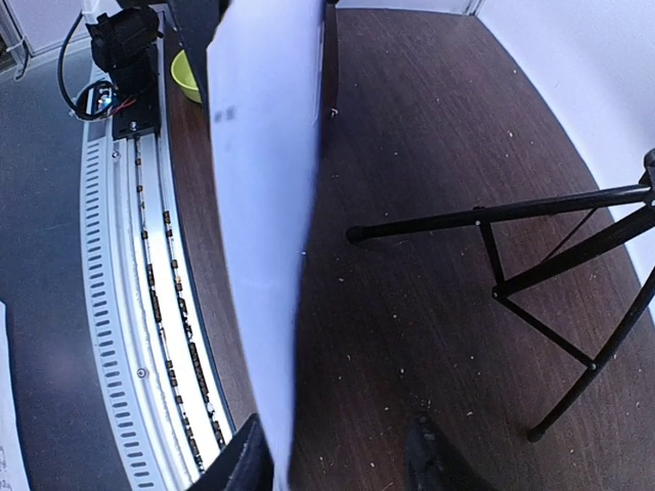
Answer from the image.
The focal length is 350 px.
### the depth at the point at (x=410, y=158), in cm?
46.1 centimeters.

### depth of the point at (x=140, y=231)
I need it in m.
0.359 meters.

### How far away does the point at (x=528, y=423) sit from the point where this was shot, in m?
0.351 meters.

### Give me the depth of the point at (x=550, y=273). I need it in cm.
30.0 centimeters.

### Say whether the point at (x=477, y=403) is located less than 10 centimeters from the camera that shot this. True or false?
False.

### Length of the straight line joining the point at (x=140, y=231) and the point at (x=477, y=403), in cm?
43.9 centimeters.

